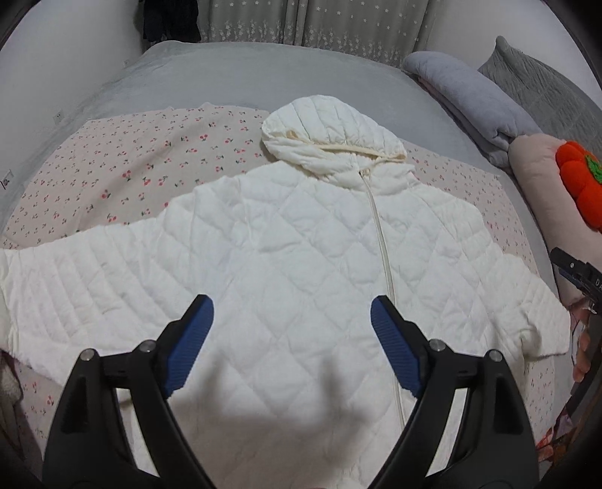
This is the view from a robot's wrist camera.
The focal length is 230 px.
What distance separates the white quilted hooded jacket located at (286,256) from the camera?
23 cm

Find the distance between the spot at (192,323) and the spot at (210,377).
11 cm

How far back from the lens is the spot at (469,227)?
27 cm

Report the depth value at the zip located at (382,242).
25 cm

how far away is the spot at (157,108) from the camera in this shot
40 cm

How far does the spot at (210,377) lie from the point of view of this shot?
16 cm

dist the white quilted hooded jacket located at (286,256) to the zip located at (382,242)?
11 cm

